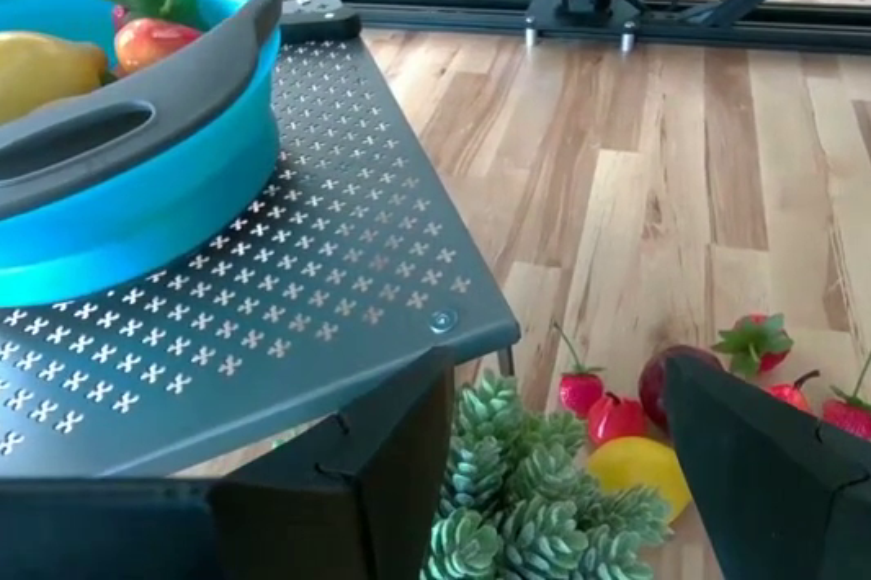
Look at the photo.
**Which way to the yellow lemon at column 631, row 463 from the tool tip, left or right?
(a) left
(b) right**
(b) right

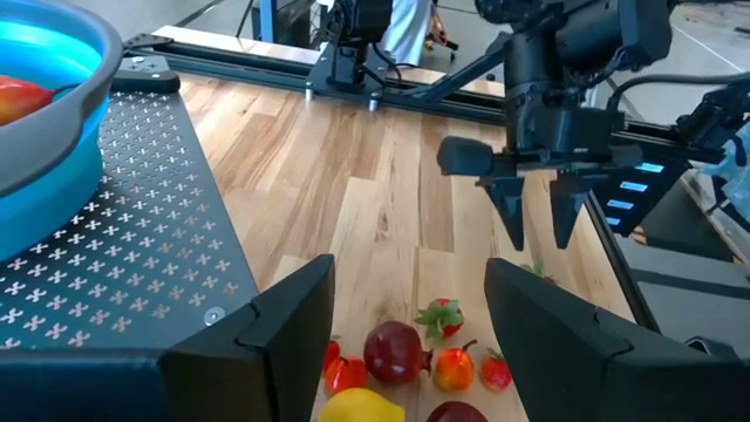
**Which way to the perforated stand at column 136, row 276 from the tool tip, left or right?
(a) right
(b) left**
(b) left

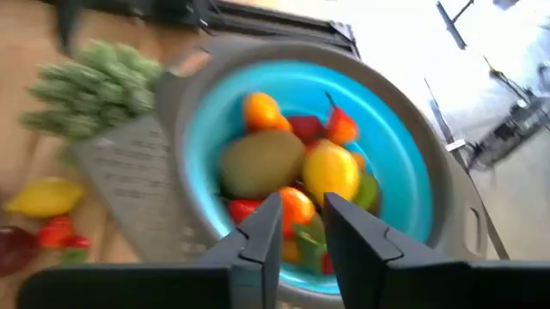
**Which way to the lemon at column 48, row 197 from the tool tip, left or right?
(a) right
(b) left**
(b) left

